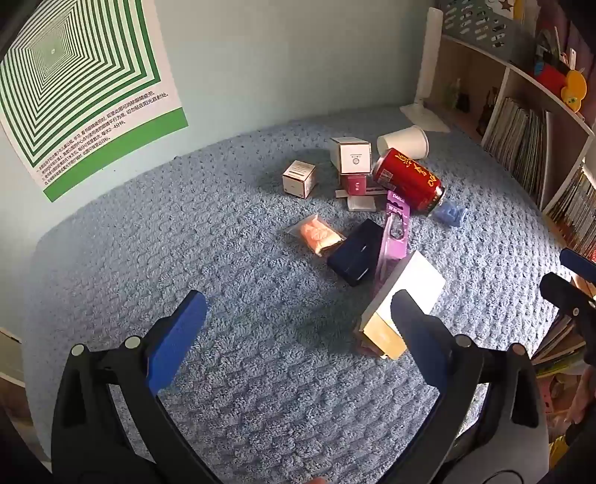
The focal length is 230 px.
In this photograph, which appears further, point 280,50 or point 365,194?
point 280,50

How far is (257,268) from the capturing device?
0.305 m

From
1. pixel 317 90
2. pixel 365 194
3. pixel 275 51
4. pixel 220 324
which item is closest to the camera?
pixel 220 324

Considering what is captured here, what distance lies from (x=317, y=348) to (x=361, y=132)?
0.455m

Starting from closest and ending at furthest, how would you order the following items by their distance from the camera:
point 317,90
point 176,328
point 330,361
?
1. point 176,328
2. point 330,361
3. point 317,90

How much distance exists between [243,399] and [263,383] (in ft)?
0.106

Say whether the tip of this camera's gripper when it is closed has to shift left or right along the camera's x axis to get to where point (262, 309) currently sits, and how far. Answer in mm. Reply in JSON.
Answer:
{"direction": "left", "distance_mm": 46}

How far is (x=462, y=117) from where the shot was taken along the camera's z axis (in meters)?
0.579

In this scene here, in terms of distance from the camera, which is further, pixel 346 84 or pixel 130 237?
pixel 346 84

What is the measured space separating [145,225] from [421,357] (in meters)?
0.450

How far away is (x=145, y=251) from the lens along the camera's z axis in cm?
33.1

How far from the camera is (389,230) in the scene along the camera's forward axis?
290 millimetres

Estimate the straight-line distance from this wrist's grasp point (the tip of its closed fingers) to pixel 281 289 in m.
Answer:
0.163

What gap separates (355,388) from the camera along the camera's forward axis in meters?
0.210

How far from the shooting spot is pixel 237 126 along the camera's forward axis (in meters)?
0.493

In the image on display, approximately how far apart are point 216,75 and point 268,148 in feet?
0.672

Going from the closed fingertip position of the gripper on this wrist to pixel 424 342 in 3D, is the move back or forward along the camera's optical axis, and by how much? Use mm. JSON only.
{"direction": "back", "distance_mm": 57}

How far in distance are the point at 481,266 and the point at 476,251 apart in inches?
1.15

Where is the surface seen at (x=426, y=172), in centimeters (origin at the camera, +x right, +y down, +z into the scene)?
(19.1, -9.2, 30.2)

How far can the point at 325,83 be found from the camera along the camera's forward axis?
1.581 ft

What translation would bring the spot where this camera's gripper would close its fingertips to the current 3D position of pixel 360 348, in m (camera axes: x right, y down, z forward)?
(0.071, 0.099, 0.106)

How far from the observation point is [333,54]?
0.421 meters

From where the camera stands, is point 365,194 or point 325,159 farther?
point 325,159

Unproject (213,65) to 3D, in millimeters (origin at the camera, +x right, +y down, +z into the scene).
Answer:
(-177, -345, 356)

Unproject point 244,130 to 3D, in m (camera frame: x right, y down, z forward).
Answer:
(-0.132, -0.248, 0.506)

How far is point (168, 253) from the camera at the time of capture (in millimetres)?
326

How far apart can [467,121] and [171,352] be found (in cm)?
90.3
